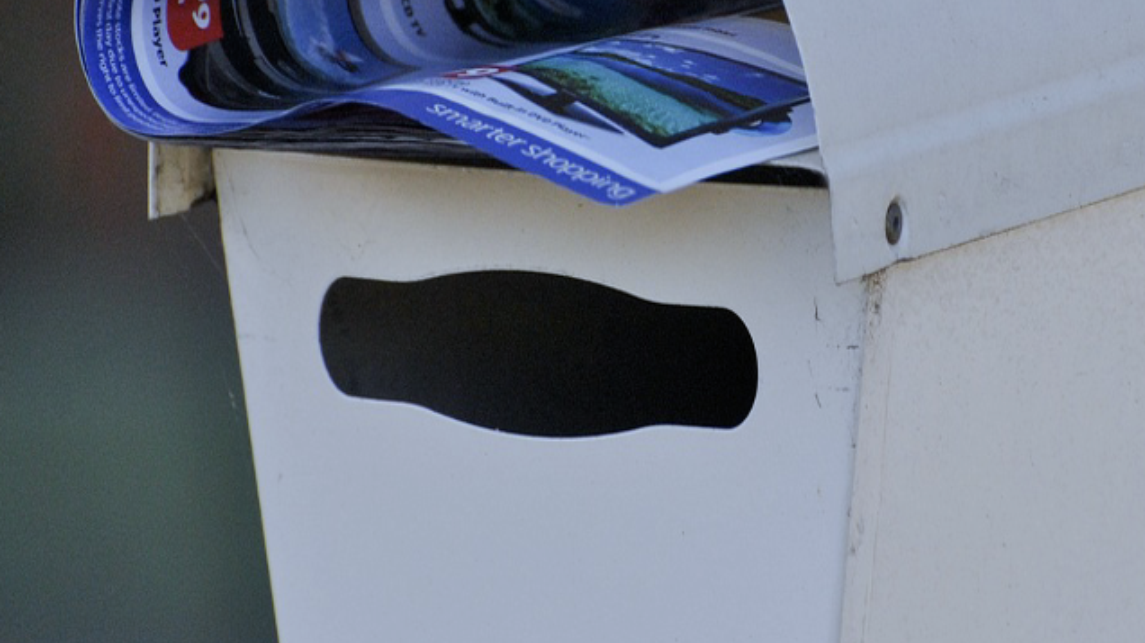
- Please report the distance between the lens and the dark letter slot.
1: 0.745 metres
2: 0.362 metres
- 1
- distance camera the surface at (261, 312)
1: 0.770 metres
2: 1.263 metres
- 1
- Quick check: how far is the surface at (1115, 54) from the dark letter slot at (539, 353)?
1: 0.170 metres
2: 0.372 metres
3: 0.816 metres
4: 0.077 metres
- 1
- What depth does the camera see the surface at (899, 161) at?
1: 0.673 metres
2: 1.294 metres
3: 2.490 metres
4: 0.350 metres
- 1
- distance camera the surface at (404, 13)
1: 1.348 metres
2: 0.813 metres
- 2
